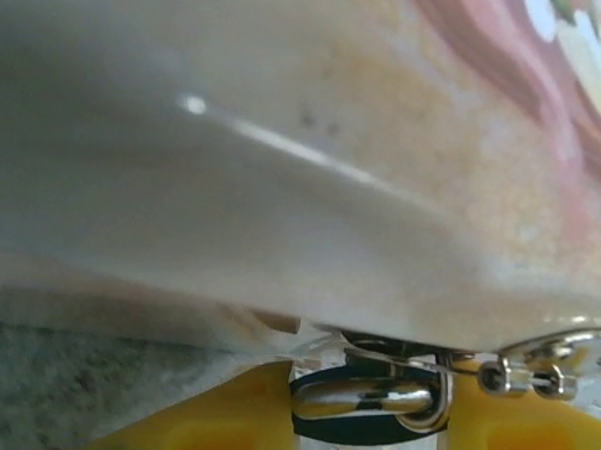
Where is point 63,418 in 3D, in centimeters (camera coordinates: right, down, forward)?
(-4.0, 3.3, 9.9)

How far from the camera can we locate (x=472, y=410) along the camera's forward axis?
0.242 feet

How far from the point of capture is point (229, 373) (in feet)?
0.392

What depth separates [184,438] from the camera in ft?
0.241

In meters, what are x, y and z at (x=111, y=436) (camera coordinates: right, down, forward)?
(-0.023, 0.026, 0.072)

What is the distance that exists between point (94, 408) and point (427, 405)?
0.196ft

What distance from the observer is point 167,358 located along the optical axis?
112 mm

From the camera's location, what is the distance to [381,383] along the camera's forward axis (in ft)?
0.242

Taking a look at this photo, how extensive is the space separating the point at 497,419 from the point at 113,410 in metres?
0.068

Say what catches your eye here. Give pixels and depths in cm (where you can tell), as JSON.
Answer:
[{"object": "pink illustrated box", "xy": [466, 107]}, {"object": "tiny padlock", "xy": [357, 398], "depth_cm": 7.3}, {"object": "silvery hasp plate", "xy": [579, 348]}]

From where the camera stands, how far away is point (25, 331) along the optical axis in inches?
3.81

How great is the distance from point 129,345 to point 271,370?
0.105 feet

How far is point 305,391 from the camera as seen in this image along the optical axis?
0.079m

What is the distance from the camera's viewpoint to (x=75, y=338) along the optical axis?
10.2 centimetres
